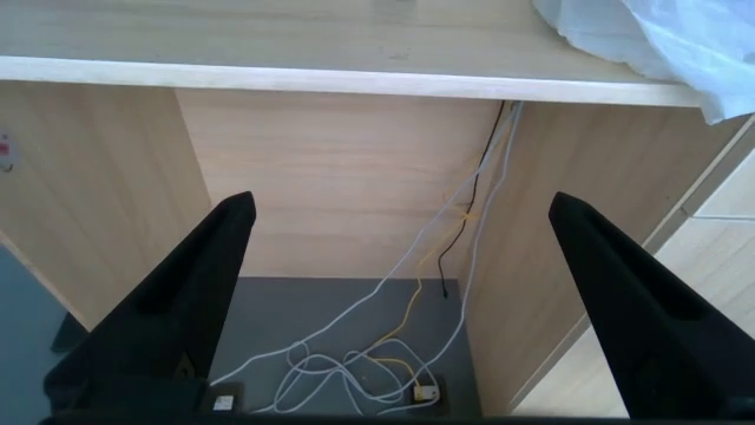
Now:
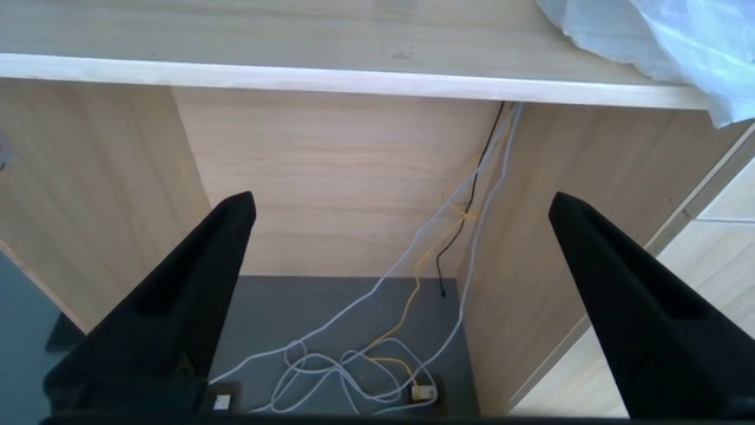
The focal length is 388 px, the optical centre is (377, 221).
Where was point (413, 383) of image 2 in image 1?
[415, 383]
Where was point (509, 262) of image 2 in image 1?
[509, 262]
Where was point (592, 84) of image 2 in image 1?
[586, 83]
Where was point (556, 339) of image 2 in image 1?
[556, 338]
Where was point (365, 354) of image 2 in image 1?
[367, 355]
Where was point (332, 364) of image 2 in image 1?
[334, 364]
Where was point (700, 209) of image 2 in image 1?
[696, 206]
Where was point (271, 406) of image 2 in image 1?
[274, 407]
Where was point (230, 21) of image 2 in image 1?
[231, 24]
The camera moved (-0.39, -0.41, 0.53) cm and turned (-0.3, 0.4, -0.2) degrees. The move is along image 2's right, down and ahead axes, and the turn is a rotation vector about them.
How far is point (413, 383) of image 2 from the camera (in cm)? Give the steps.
In image 1: (415, 383)
Lens distortion: small
Corrected for the turn = (415, 383) rotated by (0.3, -0.4, 0.2) degrees = (412, 381)
Shift in y = 381 - 383 = -2 px, too small to triangulate
Depth by eye ≈ 105.6 cm
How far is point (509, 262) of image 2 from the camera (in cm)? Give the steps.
In image 1: (509, 262)
Lens distortion: small
Corrected for the turn = (509, 262) rotated by (0.3, -0.4, 0.2) degrees = (506, 260)
Shift in x = 506 - 509 = -3 px, too small to triangulate
Depth by eye ≈ 84.6 cm
